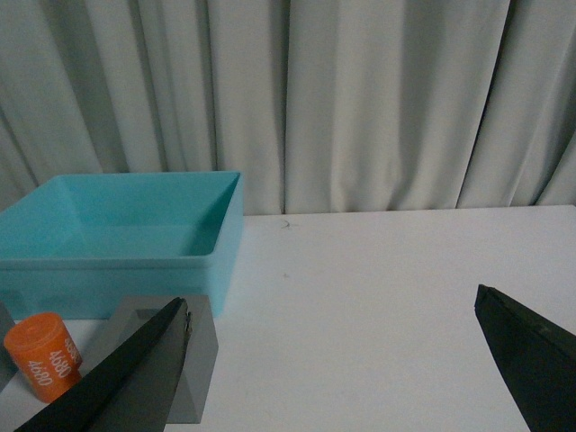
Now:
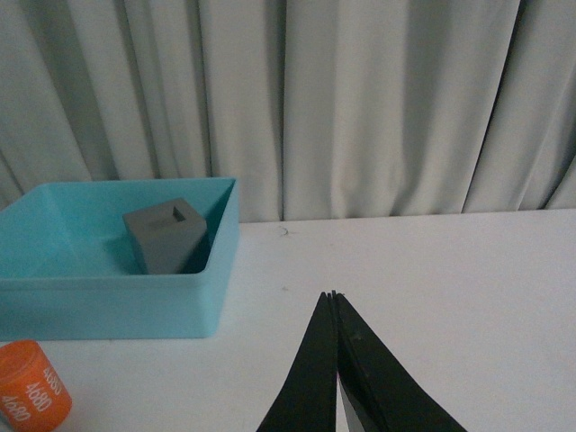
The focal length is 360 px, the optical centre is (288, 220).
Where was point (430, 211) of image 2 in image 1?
[425, 206]
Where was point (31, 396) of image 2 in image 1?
[53, 363]
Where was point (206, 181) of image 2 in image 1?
[212, 174]
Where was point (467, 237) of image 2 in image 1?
[460, 230]
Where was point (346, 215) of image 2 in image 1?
[344, 209]
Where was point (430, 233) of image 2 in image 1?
[425, 226]
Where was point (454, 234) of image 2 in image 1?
[447, 227]
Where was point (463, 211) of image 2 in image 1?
[457, 207]
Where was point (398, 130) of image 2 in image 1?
[394, 127]
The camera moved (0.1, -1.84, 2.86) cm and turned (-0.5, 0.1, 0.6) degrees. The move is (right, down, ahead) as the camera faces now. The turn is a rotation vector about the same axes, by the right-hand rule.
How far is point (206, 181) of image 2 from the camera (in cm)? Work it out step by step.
Same point in image 1: (212, 174)
Lens distortion: small
Without the rotation = (212, 174) rotated by (0.5, -0.1, -0.6) degrees = (211, 172)
Shift in y = 172 − 181 = -9 px, too small to triangulate
Depth by eye ≈ 54.6 cm
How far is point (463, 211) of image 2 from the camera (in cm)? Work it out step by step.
Same point in image 1: (457, 207)
Lens distortion: small
Without the rotation = (457, 207) rotated by (0.5, -0.1, -0.6) degrees = (456, 202)
Shift in y = 202 − 211 = -9 px, too small to triangulate
Depth by eye ≈ 64.0 cm
